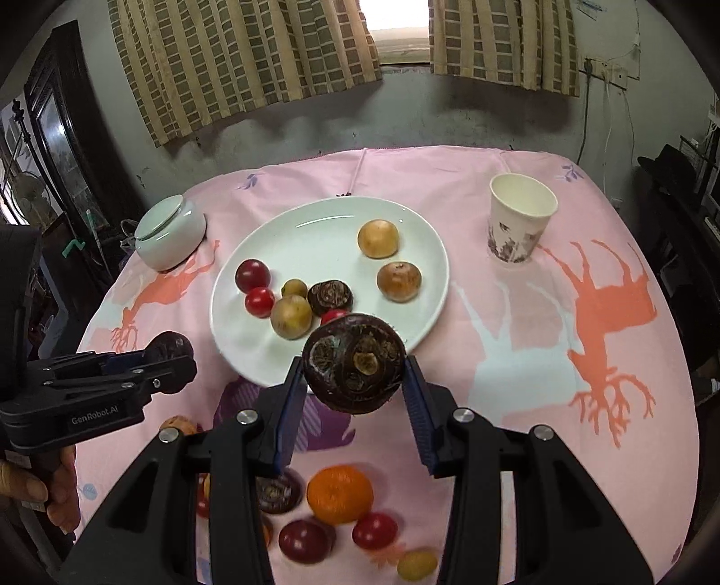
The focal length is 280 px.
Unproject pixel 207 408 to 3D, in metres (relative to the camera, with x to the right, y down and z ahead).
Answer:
(-0.151, 0.115, 0.233)

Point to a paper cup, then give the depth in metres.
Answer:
(520, 221), 0.210 metres

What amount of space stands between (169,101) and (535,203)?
1080mm

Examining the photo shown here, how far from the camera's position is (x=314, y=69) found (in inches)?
23.24

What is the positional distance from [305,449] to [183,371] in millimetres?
116

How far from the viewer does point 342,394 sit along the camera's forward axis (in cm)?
10.1

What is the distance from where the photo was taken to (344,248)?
32.7cm

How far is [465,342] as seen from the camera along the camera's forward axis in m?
0.231

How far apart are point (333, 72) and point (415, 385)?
0.823 meters

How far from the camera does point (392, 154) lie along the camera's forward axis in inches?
17.49

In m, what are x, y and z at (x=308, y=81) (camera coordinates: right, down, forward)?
(-0.137, -0.602, 0.604)

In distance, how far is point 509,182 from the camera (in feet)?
0.791

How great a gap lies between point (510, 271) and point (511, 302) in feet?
0.135

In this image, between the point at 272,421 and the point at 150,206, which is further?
the point at 150,206

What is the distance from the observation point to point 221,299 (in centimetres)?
28.6

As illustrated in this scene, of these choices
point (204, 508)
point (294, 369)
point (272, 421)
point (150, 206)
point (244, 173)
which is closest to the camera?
point (272, 421)

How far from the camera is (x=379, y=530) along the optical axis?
0.442 ft

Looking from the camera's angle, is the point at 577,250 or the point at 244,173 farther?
the point at 244,173
